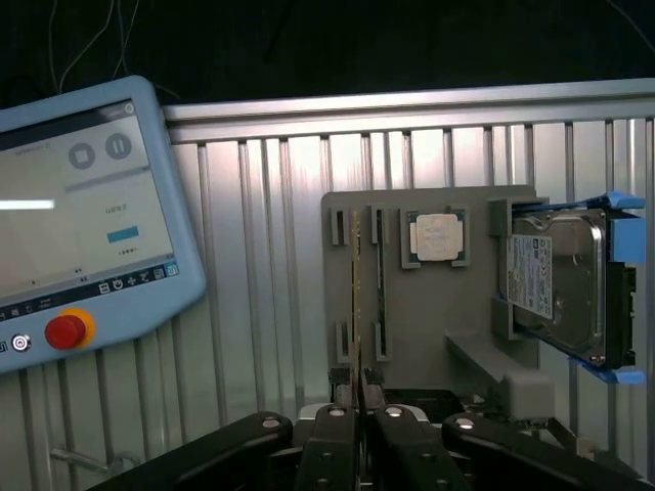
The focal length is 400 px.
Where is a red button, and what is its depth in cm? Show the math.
Location: (67, 329)
Edges: (65, 315), (65, 349)
Apparent span = 349 - 315 = 34 px
True span ≈ 2.9 cm
Distance from the camera = focal length · true span / apparent span = 400 · 2.9 / 34 = 34.1 cm
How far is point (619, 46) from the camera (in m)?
1.162
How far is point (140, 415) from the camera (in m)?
0.403
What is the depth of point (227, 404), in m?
0.402
